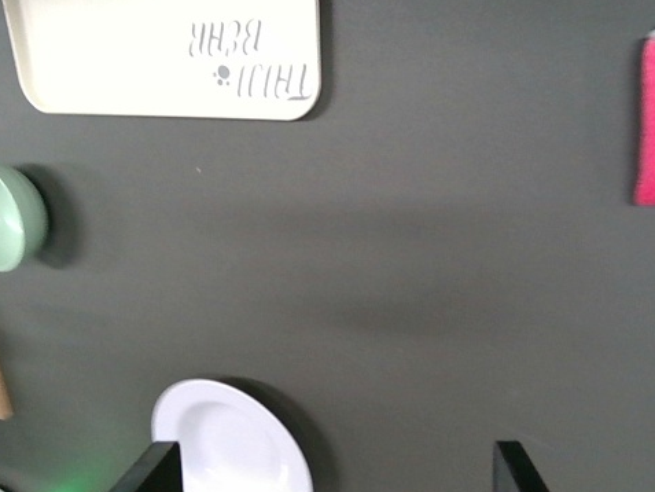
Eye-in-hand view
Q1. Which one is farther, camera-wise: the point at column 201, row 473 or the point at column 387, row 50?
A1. point at column 201, row 473

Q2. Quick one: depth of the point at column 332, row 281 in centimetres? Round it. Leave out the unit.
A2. 52

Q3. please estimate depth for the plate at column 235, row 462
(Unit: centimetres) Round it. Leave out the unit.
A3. 64

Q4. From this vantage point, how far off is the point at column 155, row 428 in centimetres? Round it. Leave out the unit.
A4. 66

